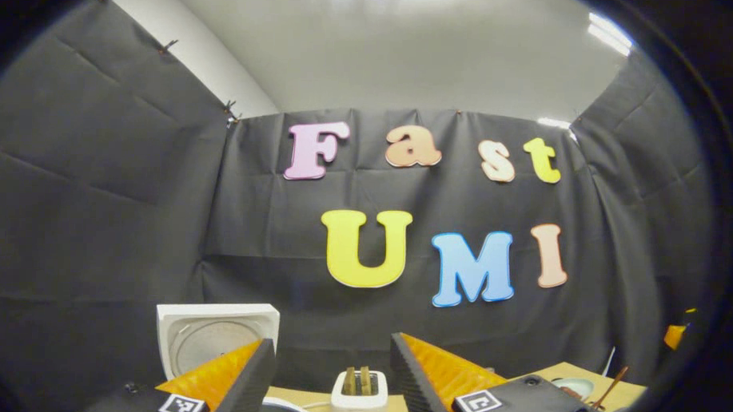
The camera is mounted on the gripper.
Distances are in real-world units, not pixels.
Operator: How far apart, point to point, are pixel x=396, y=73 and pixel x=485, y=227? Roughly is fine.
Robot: 230 centimeters
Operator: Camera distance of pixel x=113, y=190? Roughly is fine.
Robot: 53 centimeters
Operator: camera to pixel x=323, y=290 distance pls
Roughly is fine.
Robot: 88 centimeters
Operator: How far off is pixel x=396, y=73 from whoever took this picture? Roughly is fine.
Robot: 247 centimeters
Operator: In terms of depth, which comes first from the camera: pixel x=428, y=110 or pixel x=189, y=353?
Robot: Pixel x=189, y=353
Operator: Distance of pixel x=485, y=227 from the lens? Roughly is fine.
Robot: 97 centimeters
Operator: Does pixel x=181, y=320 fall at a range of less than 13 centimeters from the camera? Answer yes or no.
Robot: No
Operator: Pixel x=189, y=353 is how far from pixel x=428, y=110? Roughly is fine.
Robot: 145 centimeters
